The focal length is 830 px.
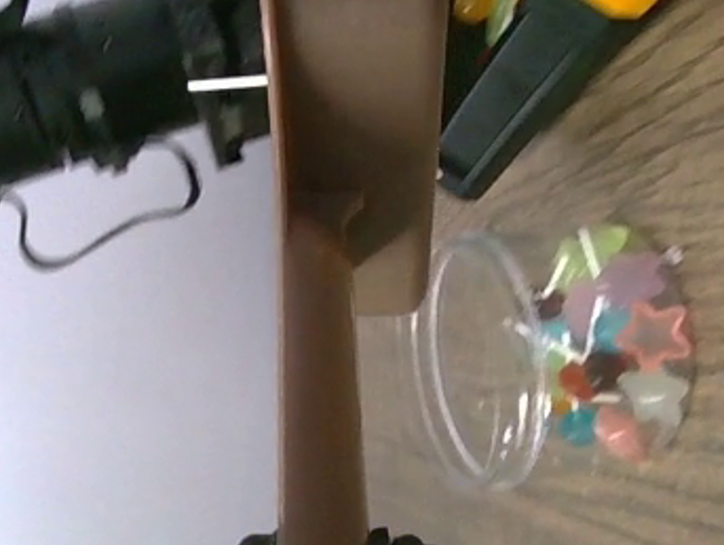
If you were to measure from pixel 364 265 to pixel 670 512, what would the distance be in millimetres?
180

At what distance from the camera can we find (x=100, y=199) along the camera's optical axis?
77.6 centimetres

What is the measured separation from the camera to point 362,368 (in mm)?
593

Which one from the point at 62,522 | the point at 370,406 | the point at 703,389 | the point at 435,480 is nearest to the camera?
the point at 703,389

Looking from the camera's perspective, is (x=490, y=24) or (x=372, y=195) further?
(x=490, y=24)

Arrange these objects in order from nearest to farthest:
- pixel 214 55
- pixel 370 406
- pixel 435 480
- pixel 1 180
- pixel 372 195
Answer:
pixel 372 195 < pixel 214 55 < pixel 1 180 < pixel 435 480 < pixel 370 406

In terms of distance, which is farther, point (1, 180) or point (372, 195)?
point (1, 180)

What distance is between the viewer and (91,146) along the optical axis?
301 mm

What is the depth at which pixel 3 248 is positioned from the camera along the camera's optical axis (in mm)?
749

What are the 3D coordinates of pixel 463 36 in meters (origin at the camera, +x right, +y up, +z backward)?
(0.042, 0.099, -0.352)

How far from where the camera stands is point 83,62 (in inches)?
11.24

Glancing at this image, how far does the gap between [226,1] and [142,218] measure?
20.69 inches

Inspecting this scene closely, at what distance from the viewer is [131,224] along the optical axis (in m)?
0.770

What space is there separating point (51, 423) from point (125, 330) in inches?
4.27

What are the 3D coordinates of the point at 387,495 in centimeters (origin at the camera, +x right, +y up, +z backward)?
(1.6, -15.0, -55.6)

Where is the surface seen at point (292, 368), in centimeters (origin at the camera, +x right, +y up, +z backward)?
(-0.8, -1.1, -9.3)

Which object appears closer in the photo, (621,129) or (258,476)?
(621,129)

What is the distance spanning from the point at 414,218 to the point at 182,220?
692 millimetres

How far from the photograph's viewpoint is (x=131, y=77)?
290 millimetres

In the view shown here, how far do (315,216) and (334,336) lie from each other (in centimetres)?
2.2

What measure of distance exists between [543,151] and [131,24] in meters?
0.162

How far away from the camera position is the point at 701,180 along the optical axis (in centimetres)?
24.1

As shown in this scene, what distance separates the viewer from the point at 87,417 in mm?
754
